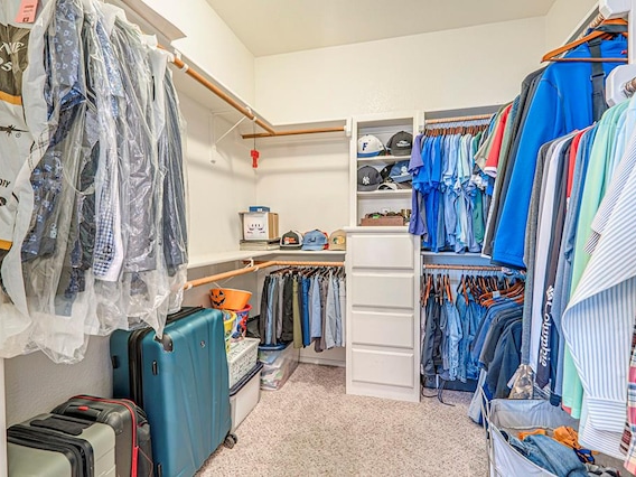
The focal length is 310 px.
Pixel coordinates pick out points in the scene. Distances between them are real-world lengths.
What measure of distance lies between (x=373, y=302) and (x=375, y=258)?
1.08 ft

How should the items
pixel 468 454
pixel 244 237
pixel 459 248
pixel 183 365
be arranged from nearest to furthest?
pixel 183 365, pixel 468 454, pixel 459 248, pixel 244 237

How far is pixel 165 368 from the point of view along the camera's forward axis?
52.9 inches

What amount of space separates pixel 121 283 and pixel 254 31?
2304mm

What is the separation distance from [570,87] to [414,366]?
1839mm

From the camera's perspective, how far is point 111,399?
4.49 ft

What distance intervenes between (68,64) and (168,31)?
0.64 metres

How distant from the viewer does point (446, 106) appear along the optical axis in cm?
225

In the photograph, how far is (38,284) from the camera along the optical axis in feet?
2.78

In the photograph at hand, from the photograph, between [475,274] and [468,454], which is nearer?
[468,454]

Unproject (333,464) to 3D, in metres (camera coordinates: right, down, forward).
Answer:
(0.08, 1.17, 1.61)

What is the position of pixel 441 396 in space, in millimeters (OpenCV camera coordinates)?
(902, 1151, 2234)

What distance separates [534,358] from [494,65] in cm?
234

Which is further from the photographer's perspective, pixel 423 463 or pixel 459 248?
pixel 459 248

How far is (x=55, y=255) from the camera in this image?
84cm

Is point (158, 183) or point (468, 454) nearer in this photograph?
point (158, 183)

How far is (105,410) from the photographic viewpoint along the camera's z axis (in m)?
1.18

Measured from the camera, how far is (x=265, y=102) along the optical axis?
9.41 feet

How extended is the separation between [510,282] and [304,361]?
1.85 meters

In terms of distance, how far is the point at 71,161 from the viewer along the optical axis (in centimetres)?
86

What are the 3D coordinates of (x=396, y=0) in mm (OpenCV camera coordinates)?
(542, -1627, 2109)

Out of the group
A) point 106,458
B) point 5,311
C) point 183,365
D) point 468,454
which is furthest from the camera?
point 468,454

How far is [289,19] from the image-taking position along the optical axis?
232cm
